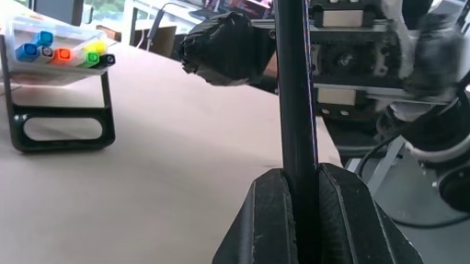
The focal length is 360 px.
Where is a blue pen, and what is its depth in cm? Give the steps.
Position in the image: (27, 52)
Opposite edges: (15, 52), (39, 52)
Size in pixels = 39 - 15 = 24 px
Actual size ≈ 1.7 cm
Distance = focal length × actual size / size in pixels = 360 × 1.7 / 24 = 25.5 cm
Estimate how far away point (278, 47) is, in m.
0.094
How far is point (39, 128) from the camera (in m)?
0.302
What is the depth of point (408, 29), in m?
0.183
